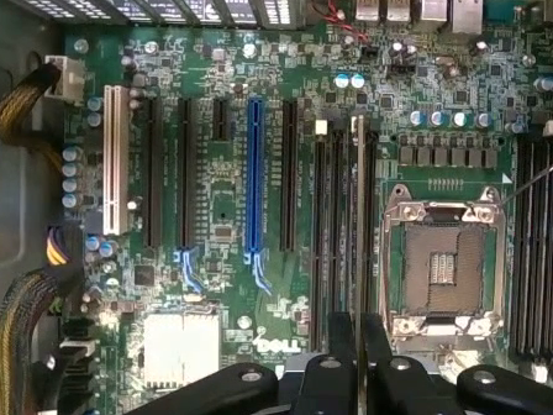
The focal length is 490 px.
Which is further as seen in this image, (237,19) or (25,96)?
(237,19)

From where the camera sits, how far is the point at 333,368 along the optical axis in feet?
0.35

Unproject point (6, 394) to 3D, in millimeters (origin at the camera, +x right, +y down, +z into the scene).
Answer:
(-120, 83, 231)

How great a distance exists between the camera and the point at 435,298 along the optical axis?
0.29 m

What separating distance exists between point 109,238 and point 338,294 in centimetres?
14.2

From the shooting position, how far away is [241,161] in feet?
0.97

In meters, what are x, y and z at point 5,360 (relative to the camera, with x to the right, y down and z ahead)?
(-0.118, 0.067, 0.226)

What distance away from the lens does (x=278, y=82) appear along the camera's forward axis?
0.29 m

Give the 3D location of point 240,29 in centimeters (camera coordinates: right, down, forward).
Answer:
(-2.2, -10.7, 28.9)

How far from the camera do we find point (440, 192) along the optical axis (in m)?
0.29

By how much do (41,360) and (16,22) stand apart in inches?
7.58

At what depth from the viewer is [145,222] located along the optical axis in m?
0.29

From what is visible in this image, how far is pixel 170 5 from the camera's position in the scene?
0.836 feet

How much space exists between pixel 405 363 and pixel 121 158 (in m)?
0.22

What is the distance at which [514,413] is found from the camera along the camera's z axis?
0.09 meters

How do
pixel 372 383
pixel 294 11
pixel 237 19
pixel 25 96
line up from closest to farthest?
pixel 372 383 < pixel 25 96 < pixel 294 11 < pixel 237 19

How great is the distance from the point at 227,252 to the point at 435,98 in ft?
0.52

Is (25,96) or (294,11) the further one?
(294,11)

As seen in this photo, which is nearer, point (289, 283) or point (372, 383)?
point (372, 383)

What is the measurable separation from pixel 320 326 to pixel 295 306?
1.9 centimetres

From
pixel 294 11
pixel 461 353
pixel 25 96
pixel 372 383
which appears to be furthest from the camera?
pixel 461 353

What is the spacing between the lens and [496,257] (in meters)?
0.29

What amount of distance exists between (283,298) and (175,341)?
69 mm
